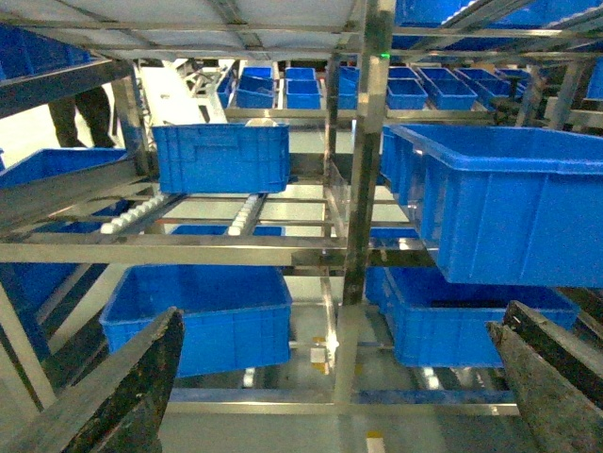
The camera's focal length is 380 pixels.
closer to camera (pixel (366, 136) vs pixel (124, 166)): pixel (366, 136)
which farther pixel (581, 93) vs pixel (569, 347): pixel (581, 93)
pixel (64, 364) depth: 34.8 inches
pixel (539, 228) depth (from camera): 18.6 inches
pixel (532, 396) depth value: 3.5 inches
